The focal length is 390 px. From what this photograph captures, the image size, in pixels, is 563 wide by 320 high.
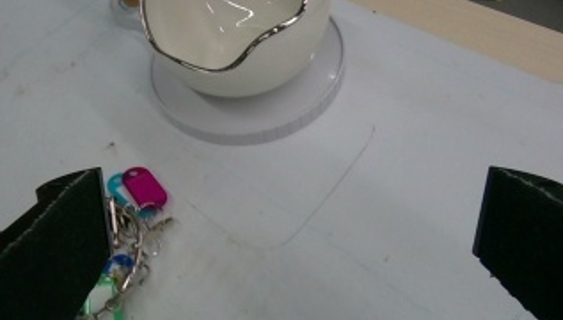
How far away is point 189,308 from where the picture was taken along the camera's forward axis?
0.784ft

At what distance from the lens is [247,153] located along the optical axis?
294 mm

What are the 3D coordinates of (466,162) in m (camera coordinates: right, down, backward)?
(0.127, 0.002, -0.278)

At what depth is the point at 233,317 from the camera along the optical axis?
9.26 inches

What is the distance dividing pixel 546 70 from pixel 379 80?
132 millimetres

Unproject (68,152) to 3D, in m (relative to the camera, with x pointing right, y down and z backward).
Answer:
(-0.177, -0.007, -0.307)

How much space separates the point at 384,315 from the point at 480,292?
0.058 meters

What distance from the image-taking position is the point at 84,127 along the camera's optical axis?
0.320 metres

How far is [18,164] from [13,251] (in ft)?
1.006

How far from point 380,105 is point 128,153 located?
20.3cm

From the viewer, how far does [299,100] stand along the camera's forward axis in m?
0.298

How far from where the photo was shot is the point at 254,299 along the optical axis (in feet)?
0.786

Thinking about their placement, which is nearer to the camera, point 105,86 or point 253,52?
point 253,52

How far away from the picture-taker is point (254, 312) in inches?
9.29

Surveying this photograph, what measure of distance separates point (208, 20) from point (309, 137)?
132 millimetres

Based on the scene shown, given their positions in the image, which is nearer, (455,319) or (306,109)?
(455,319)

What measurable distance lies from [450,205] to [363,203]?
0.056 m

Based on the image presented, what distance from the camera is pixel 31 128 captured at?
32.4 centimetres

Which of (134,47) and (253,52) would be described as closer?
(253,52)

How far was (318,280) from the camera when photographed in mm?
244

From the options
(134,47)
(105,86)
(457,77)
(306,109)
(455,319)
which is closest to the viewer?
(455,319)

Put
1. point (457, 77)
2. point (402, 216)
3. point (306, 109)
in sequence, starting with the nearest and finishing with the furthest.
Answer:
point (402, 216)
point (306, 109)
point (457, 77)

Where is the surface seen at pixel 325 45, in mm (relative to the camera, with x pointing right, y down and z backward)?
(36, -95, -324)
